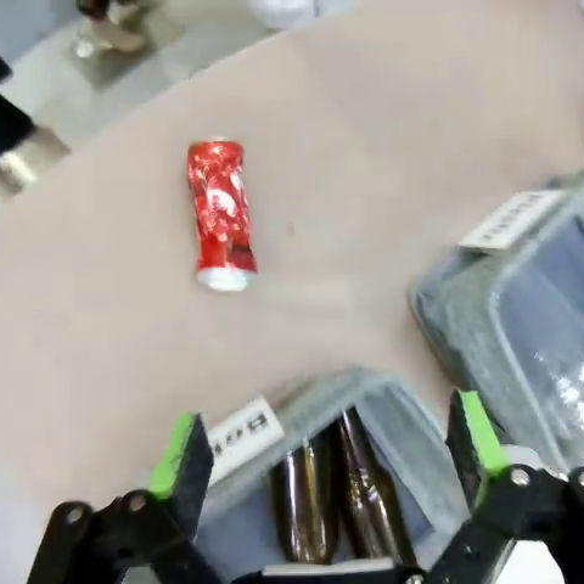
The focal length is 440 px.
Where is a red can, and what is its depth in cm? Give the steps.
Position in the image: (222, 213)
Endpoints: (215, 141), (228, 291)
Size in pixels = sqrt((228 - 215)^2 + (291 - 141)^2) = 151 px
Physical size: about 12.7 cm
Depth = focal length * physical size / size in pixels = 440 * 12.7 / 151 = 37.0 cm
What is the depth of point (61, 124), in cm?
118.7
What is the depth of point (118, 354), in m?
0.360
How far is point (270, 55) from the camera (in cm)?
42.1
